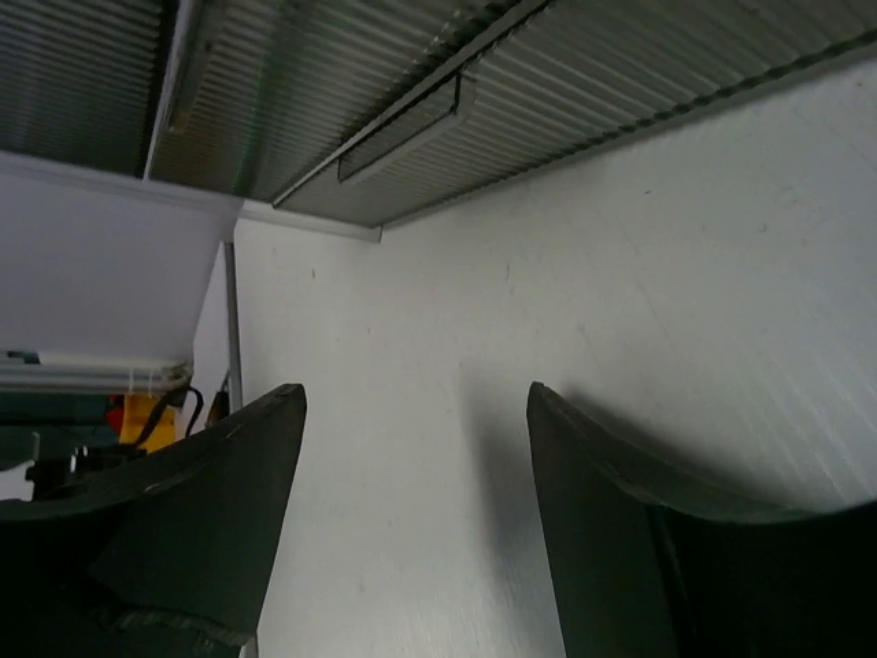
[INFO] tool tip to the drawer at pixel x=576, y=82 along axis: 37 millimeters.
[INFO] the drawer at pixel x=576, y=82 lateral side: Right.
